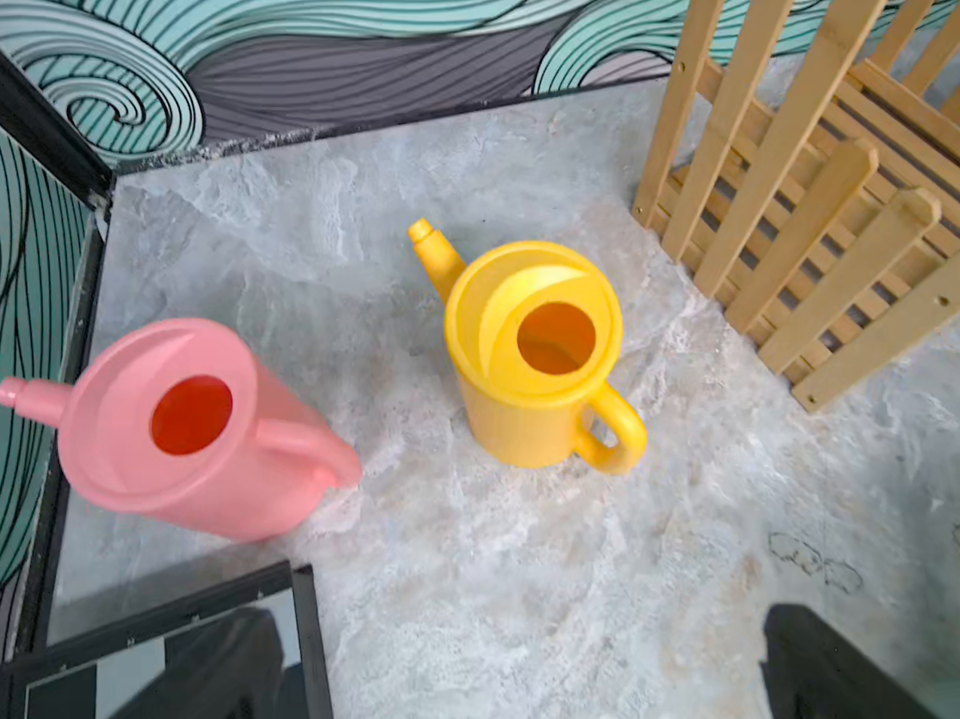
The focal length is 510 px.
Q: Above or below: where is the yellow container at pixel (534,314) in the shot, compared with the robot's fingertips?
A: above
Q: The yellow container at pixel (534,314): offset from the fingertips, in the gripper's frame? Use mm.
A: right: 9 millimeters, down: 23 millimeters, forward: 188 millimeters
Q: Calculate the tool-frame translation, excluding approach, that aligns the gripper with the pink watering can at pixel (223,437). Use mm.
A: left: 141 millimeters, down: 59 millimeters
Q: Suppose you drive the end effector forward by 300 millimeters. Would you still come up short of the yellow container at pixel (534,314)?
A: no
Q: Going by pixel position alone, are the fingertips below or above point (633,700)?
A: above
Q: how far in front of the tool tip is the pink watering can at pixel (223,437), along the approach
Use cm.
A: around 13.4 centimeters
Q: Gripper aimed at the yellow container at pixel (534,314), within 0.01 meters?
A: no
